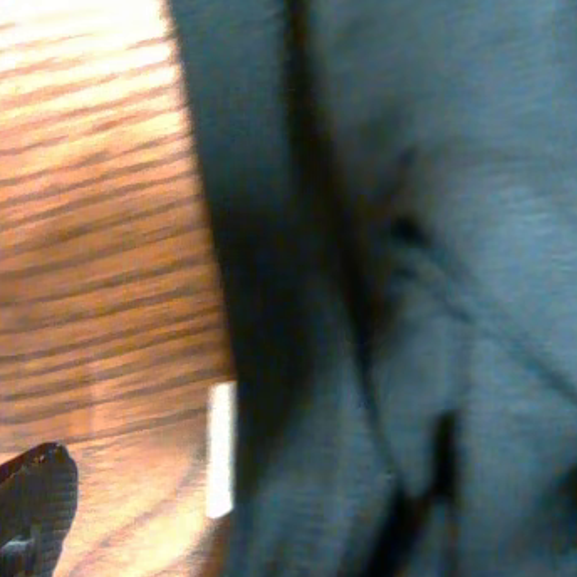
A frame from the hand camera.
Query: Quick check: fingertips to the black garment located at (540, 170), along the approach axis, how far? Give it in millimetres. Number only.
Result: 32
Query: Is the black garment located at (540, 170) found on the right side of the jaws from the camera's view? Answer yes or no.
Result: yes
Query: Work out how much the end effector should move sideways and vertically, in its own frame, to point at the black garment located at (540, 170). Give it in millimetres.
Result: right by 39, up by 46
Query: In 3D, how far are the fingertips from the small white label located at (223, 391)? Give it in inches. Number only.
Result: 1.1
